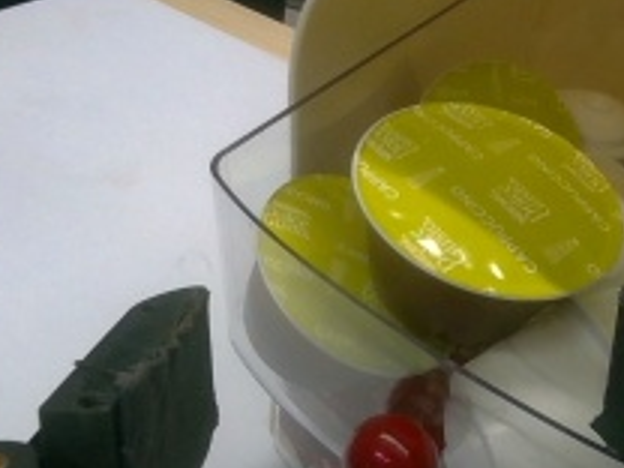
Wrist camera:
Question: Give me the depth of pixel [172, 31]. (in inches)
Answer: 21

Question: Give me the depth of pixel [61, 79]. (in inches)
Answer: 18

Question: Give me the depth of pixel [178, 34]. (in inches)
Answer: 21

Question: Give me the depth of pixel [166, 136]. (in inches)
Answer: 17

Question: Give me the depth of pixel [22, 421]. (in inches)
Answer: 10

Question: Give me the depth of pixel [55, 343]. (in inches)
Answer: 12

